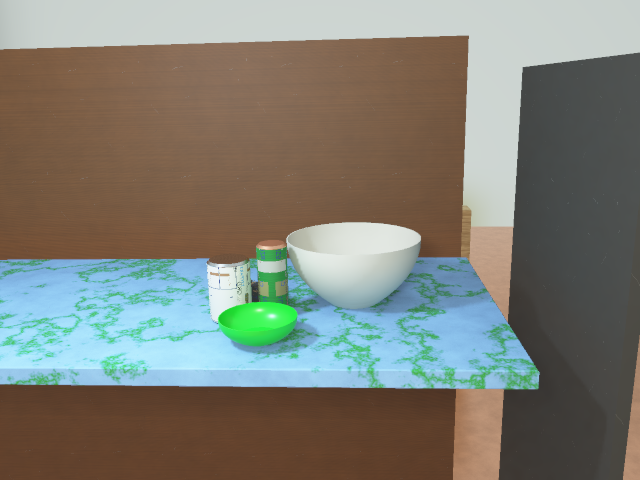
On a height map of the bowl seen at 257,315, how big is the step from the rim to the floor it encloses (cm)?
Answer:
3.5 cm
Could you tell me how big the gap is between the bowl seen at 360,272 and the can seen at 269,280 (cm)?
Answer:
1.2 cm
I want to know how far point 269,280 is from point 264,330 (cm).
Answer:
14.4 cm
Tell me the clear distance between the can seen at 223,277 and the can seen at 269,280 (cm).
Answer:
1.2 cm
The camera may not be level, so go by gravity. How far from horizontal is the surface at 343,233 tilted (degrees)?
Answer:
80°
